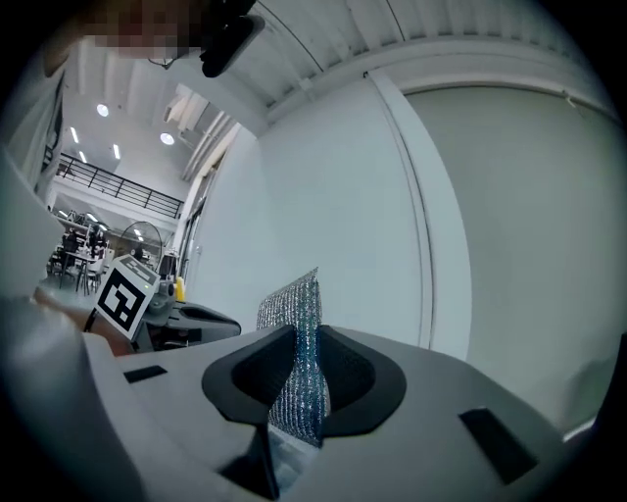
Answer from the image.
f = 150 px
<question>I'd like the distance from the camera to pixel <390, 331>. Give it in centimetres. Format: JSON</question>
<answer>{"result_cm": 34.3}</answer>
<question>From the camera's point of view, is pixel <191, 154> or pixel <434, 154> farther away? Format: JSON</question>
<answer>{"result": "pixel <191, 154>"}</answer>
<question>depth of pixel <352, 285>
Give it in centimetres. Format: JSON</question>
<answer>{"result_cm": 43.7}</answer>
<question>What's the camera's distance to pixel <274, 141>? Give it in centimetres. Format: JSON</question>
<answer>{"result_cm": 95.9}</answer>
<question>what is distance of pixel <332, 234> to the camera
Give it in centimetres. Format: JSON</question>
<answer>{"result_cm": 51.7}</answer>
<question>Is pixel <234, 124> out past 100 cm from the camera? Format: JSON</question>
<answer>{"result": true}</answer>
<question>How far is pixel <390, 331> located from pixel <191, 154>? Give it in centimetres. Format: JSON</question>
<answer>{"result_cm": 541.2}</answer>
